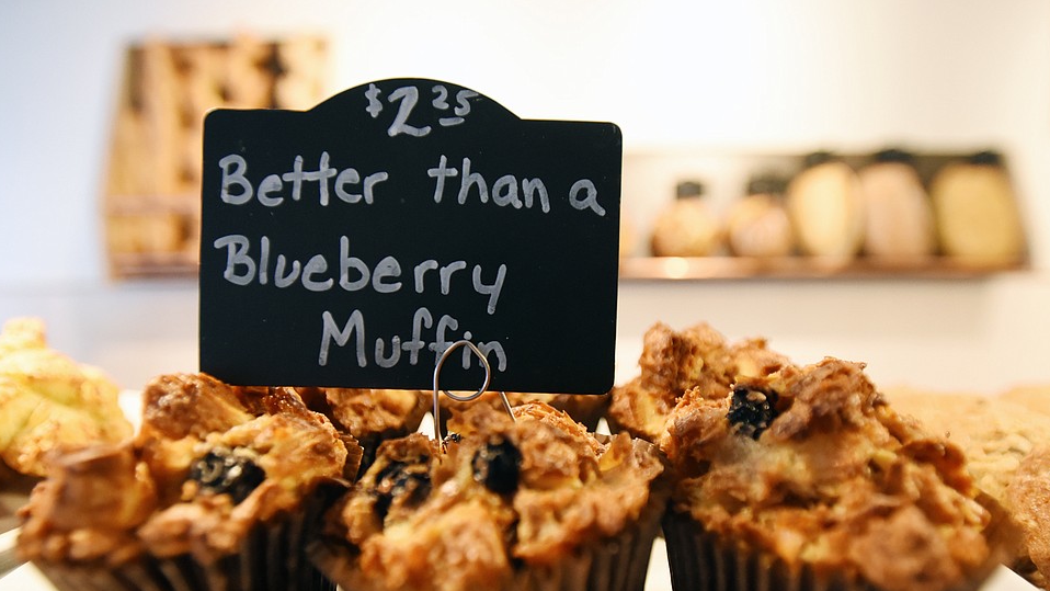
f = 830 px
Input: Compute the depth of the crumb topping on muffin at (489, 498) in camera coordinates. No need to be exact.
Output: roughly 182 mm
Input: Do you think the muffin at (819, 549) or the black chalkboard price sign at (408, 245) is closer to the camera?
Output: the muffin
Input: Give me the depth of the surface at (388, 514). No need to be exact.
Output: roughly 184 mm
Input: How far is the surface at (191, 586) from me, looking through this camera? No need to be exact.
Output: roughly 179 mm
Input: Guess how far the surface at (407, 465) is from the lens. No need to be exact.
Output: roughly 194 mm
